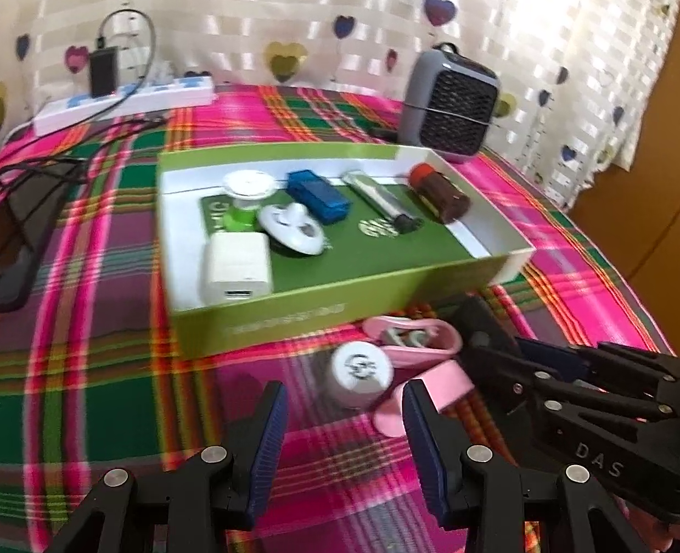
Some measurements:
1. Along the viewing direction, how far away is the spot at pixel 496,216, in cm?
Approx. 24.9 cm
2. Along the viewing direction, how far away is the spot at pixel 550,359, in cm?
Approx. 15.4 cm
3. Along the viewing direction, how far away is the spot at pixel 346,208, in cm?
Approx. 23.7 cm
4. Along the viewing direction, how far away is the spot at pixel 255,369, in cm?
Approx. 14.8 cm
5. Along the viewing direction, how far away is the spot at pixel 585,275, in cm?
Approx. 29.2 cm
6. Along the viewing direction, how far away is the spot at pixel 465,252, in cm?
Approx. 25.4 cm
